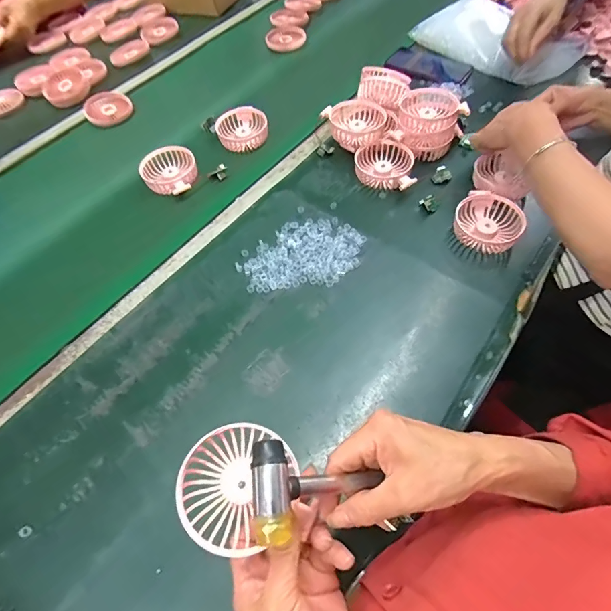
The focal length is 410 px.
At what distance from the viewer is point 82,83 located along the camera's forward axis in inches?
31.86

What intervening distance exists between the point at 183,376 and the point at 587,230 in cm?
47.0

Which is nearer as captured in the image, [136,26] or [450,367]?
[450,367]

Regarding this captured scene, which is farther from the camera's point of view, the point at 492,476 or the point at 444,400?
the point at 444,400

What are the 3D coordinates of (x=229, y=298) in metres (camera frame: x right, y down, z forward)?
(-0.099, -0.009, 0.538)

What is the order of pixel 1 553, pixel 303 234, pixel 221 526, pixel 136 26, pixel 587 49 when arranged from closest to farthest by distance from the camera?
pixel 221 526 < pixel 1 553 < pixel 303 234 < pixel 587 49 < pixel 136 26

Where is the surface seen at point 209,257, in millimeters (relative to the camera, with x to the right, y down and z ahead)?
(-136, -68, 581)

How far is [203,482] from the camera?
32.5 cm

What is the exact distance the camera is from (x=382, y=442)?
28.5 centimetres

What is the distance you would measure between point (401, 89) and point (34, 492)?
0.728m

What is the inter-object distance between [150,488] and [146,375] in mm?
126

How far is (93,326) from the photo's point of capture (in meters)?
0.539

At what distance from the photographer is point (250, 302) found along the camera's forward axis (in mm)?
536

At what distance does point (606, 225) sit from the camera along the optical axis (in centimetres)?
40.0

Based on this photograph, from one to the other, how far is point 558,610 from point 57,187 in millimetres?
891

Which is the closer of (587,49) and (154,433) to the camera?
(154,433)

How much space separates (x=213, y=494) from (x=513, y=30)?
32.74 inches

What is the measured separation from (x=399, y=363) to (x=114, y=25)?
1.026 metres

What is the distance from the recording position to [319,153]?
67.4cm

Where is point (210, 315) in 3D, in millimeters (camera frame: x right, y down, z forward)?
(-121, 13, 528)

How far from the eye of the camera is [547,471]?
0.953 feet

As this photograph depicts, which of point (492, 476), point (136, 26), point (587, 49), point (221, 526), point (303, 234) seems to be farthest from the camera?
point (136, 26)

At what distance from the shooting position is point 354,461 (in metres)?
0.296
